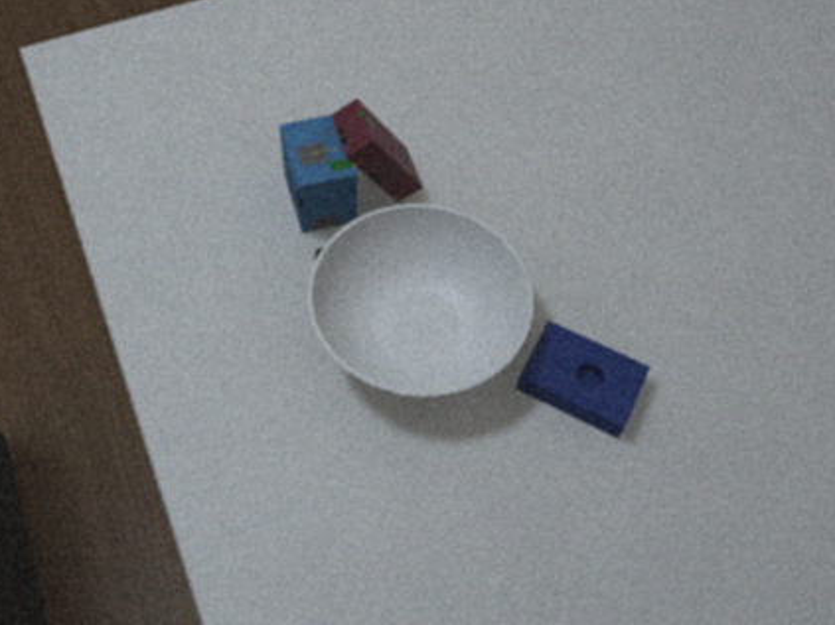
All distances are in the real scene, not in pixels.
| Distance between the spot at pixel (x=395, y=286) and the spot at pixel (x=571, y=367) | 16 cm |
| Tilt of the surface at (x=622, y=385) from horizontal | 0° |
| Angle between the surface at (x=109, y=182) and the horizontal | 0° |
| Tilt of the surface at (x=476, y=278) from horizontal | 47° |
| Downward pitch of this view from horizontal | 59° |
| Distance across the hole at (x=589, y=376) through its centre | 2 cm |
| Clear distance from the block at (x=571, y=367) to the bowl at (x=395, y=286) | 2 cm |
